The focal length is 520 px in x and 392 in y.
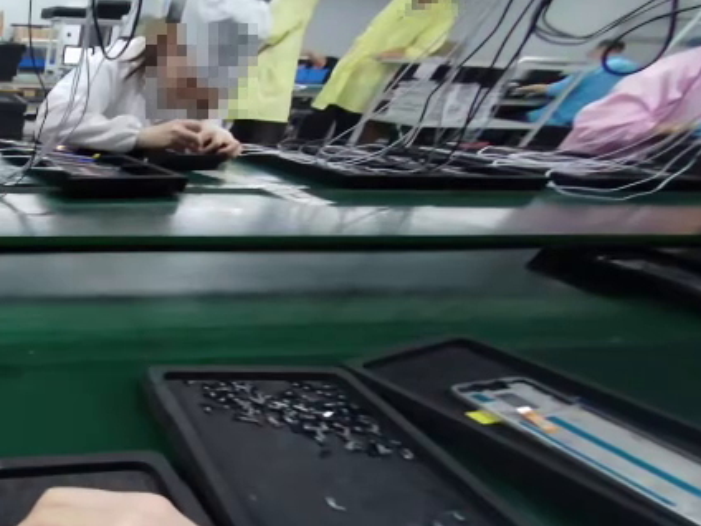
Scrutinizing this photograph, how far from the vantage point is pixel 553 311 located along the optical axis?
0.787 metres

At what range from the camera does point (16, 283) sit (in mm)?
532

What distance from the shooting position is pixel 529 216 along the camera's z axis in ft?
5.400

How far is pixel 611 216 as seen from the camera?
1826mm

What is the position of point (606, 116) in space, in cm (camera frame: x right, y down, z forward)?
(62.2, -53.4, 242.7)

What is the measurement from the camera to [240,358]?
445 millimetres

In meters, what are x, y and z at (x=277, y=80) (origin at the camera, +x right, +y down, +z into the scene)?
(-0.378, -1.377, 3.631)

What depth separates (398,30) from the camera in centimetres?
461.6

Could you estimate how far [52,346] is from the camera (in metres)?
0.393

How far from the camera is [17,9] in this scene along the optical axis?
4950 millimetres

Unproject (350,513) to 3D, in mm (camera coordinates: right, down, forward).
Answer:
(13, 173, 312)

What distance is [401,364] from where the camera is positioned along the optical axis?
1.693 feet
